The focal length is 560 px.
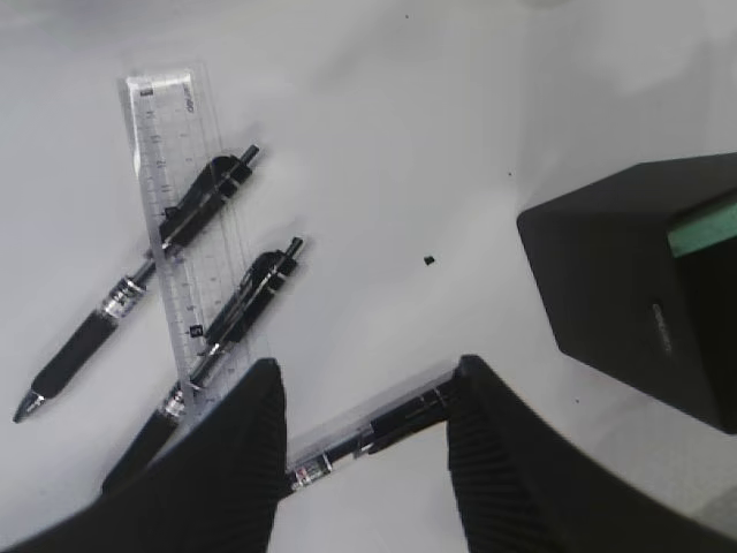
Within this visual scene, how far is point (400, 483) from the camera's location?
0.873 ft

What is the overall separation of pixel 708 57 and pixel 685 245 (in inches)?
4.78

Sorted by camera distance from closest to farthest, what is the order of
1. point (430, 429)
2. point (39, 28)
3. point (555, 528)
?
point (555, 528) < point (39, 28) < point (430, 429)

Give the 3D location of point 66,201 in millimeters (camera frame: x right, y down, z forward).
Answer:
(-125, -22, 233)

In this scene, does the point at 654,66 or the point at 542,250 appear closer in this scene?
the point at 542,250

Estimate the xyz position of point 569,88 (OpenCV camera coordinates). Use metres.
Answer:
(0.093, -0.078, 0.267)

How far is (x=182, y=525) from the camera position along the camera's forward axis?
0.064 m

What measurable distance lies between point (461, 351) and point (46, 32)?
0.223 meters

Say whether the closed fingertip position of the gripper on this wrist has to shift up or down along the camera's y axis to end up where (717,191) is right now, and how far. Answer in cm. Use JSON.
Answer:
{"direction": "up", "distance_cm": 4.4}

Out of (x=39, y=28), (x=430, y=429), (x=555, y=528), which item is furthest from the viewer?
(x=430, y=429)

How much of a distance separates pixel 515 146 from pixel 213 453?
8.63 inches

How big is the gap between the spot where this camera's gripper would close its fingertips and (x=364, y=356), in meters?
0.140

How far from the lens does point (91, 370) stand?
0.785 ft

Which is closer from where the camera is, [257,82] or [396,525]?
[257,82]

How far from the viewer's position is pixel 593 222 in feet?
0.670

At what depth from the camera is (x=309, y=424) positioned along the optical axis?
25.7 cm

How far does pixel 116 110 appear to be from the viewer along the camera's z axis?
0.235 m

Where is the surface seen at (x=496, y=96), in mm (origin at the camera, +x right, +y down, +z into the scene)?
(58, -73, 262)

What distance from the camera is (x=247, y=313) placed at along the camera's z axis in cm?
24.1

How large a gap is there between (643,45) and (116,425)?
0.296 m

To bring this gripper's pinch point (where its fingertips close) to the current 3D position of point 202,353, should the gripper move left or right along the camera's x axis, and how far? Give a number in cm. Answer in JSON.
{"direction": "left", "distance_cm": 7.0}

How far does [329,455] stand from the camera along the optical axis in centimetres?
25.2

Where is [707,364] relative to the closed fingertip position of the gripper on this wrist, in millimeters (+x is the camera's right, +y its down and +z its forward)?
(103, 8, 51)

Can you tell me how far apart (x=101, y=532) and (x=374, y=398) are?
8.05 inches

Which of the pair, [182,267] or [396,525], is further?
[396,525]

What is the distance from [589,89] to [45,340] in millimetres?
265

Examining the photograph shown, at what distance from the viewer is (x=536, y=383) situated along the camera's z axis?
10.82 inches
